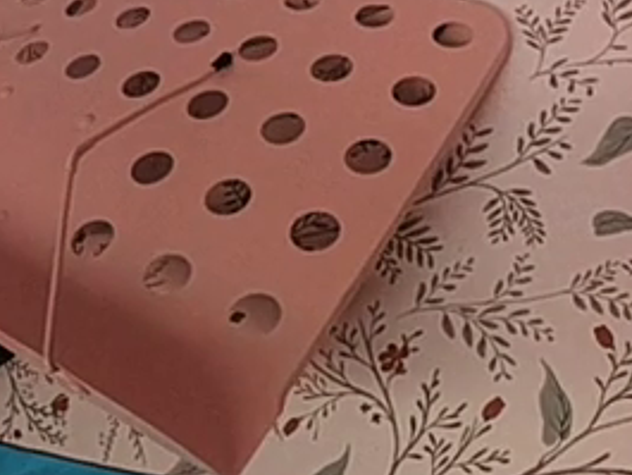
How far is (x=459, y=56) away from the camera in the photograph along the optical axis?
14.52 inches

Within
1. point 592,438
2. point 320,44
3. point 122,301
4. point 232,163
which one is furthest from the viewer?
point 320,44

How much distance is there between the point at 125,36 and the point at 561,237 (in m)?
0.250

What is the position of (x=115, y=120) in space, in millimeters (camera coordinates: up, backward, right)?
(56, -378, -96)

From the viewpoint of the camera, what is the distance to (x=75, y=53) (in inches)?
16.54

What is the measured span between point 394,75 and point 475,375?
142 millimetres

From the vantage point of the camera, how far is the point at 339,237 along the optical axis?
1.033ft

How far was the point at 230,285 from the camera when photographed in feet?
1.011

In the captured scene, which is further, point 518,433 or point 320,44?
point 320,44

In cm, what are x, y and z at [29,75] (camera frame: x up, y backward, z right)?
(8.8, -41.7, -15.5)

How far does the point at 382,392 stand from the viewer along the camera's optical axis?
1.057 ft

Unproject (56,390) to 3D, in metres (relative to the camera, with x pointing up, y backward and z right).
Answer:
(-0.078, -0.393, -0.131)

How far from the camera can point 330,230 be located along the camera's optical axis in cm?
32.2

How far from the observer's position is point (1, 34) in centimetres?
44.9

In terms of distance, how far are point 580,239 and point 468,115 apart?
0.075 meters

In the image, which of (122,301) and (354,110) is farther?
(354,110)

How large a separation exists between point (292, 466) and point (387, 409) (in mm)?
46

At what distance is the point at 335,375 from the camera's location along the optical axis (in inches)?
13.14

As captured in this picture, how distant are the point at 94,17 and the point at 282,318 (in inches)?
9.45

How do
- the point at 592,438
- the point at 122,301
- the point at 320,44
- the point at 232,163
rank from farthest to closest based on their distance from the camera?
the point at 320,44 → the point at 232,163 → the point at 122,301 → the point at 592,438

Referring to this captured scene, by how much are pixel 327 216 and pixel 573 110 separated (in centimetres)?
12.1

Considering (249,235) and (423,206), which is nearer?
(249,235)

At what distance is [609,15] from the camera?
1.180 ft
